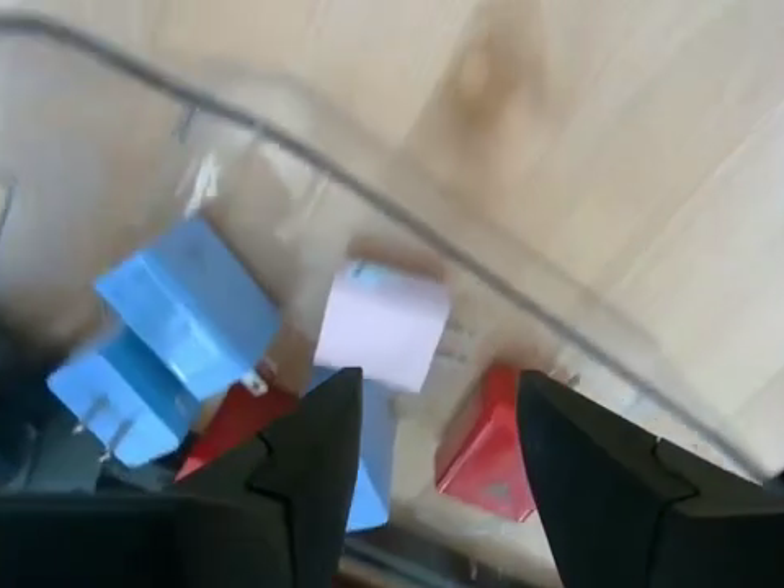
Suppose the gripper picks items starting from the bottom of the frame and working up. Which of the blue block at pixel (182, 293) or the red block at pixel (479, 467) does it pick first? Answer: The red block.
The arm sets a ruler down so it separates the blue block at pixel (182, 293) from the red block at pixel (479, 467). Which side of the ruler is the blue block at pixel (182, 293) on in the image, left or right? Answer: Left.
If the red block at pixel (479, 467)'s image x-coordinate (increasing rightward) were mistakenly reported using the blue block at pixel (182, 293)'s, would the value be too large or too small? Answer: Too small.
